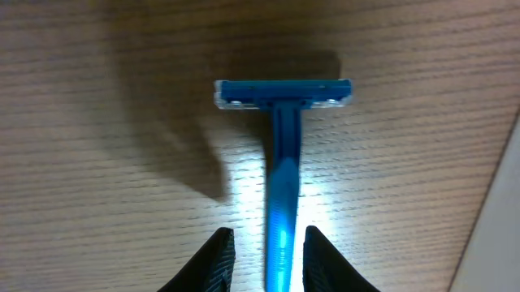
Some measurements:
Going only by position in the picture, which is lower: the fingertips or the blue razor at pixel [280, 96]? the fingertips
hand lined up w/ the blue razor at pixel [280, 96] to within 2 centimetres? no
